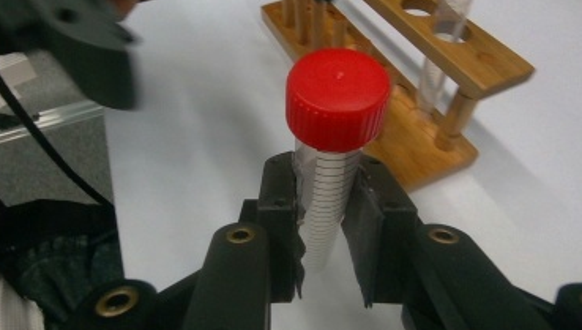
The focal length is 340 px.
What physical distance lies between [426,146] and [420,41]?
7.3cm

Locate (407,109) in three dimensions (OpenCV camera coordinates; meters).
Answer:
(0.088, -0.041, 0.258)

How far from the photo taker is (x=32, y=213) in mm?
289

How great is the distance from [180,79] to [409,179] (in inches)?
8.44

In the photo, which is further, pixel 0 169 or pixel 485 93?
pixel 0 169

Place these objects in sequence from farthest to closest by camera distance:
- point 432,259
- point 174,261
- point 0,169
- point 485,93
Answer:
point 0,169 → point 174,261 → point 485,93 → point 432,259

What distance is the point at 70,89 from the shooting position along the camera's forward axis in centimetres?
126.4

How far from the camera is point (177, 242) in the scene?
0.22 m

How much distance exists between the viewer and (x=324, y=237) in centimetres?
9.9

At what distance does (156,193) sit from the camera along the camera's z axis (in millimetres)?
239

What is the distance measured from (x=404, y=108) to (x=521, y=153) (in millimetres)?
90

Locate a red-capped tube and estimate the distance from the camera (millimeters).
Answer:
(332, 171), 75 millimeters

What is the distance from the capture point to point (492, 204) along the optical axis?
0.745 ft

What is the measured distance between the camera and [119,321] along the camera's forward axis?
2.05 inches

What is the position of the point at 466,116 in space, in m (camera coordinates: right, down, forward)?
(0.106, -0.030, 0.209)

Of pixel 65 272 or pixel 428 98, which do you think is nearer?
pixel 428 98

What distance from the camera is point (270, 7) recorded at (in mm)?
345

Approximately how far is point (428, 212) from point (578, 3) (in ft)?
1.04
